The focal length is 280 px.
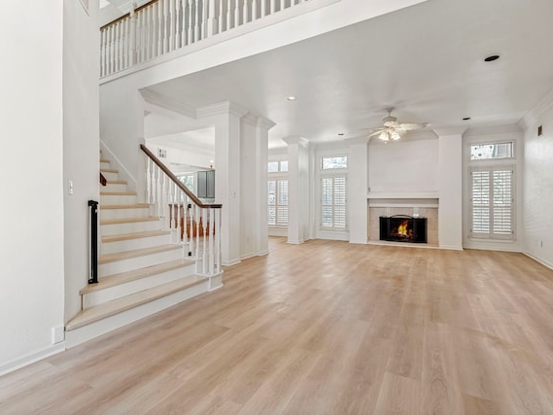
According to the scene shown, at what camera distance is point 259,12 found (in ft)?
12.1

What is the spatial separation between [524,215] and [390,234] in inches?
113

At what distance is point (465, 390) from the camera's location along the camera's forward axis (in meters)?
1.73

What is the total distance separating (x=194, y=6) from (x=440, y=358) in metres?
5.60

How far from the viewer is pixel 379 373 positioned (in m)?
1.91

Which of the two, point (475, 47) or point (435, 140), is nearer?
point (475, 47)

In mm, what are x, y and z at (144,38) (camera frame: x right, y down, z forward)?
(-2166, -2770, 4535)

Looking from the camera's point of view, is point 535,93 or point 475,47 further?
point 535,93

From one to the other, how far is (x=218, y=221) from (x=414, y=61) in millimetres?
3224

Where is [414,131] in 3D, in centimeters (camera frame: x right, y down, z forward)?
(360, -198, 723)

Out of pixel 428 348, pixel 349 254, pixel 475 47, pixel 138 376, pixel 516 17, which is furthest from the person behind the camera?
pixel 349 254

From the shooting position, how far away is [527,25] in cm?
279

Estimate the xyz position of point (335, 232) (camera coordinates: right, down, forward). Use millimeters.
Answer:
(1814, 774, 8488)

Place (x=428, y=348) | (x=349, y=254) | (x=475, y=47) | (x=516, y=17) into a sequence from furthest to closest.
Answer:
(x=349, y=254) > (x=475, y=47) > (x=516, y=17) > (x=428, y=348)

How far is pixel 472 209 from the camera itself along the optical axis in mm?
6845

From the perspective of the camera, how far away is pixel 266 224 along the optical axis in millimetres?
6296

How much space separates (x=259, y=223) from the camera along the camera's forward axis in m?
6.09

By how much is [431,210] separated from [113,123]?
747cm

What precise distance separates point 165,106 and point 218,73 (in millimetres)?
1553

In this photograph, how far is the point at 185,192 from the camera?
3816mm

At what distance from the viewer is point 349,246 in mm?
7371

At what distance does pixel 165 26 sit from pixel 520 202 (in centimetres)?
801

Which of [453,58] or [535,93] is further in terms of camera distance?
[535,93]
